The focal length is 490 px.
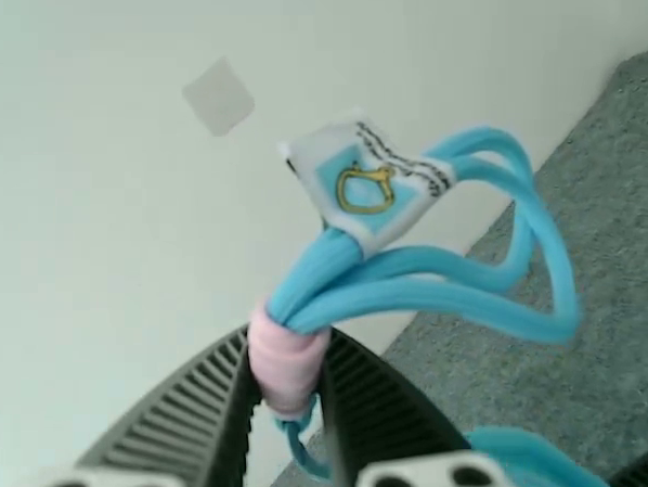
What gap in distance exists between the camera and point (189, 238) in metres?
0.509

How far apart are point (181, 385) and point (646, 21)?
2.615ft

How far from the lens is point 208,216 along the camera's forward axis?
20.22 inches

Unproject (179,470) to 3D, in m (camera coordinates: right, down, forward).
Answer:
(-0.023, 0.036, 0.078)

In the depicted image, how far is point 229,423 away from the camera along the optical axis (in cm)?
9.1

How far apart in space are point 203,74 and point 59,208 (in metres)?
0.190

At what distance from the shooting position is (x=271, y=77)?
0.516 m

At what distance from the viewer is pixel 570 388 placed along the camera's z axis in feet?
1.390

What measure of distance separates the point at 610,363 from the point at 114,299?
458 mm

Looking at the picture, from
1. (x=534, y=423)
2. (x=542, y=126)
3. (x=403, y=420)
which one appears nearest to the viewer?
(x=403, y=420)

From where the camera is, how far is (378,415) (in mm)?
92

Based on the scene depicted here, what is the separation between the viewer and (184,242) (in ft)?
1.667

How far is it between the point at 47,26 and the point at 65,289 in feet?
0.787

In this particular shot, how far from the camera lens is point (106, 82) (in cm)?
45.8

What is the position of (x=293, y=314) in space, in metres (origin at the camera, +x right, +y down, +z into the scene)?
(-0.006, 0.014, 0.100)

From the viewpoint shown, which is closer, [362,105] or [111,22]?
[111,22]

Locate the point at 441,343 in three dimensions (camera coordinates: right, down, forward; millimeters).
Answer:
(130, 111, 545)

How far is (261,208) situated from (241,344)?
429 mm

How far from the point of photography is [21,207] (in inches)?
17.52

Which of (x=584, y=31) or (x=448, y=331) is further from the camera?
(x=584, y=31)

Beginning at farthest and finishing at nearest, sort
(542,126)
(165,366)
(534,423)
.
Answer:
(542,126) > (165,366) > (534,423)

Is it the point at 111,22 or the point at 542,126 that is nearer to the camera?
the point at 111,22

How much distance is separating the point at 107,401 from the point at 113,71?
32.9 cm
